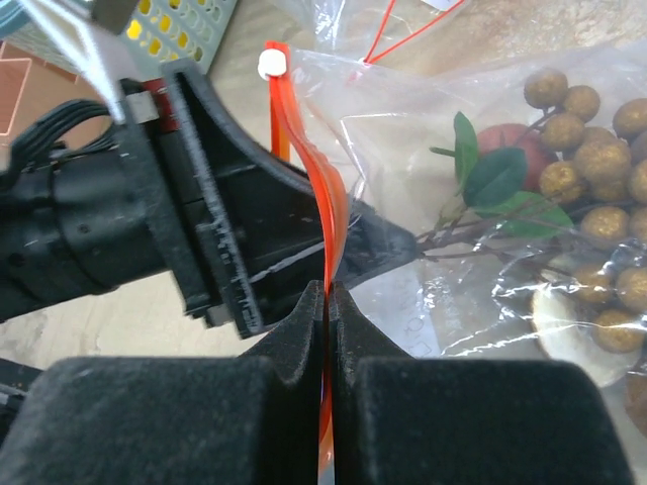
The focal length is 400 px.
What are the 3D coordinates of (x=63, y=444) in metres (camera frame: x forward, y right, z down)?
(0.030, -0.021, 0.015)

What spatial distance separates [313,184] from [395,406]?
0.399 feet

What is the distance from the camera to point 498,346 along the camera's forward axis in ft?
0.848

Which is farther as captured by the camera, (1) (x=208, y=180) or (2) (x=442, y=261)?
(2) (x=442, y=261)

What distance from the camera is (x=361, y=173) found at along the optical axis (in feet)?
0.992

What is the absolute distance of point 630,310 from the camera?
220 millimetres

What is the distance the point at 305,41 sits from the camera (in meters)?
0.375

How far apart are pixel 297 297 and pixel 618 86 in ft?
0.860

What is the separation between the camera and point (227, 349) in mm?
352

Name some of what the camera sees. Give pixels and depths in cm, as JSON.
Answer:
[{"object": "zip-top bag", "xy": [435, 303], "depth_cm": 27.2}]

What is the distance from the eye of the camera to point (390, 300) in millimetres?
279

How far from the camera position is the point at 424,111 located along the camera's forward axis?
31.5 centimetres

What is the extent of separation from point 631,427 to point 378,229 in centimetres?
20.1

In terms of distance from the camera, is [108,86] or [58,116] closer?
[108,86]

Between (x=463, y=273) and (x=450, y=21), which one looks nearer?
(x=463, y=273)

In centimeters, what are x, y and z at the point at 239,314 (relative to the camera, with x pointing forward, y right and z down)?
(14.9, -3.4, 2.5)

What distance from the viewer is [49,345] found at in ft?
1.485

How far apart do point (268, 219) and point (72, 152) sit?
0.283 feet
